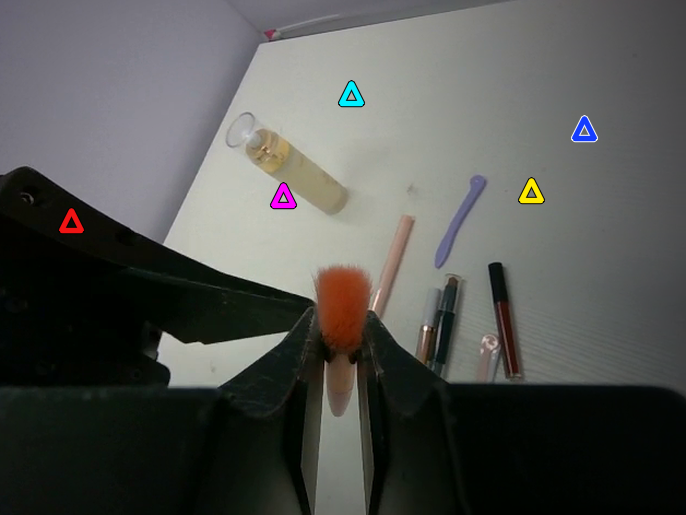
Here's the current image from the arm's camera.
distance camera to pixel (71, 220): 149 mm
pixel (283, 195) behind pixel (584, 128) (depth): 227 mm
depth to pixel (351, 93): 619 mm
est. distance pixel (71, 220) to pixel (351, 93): 531 mm
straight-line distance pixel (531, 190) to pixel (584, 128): 74 mm
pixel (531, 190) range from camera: 408 mm
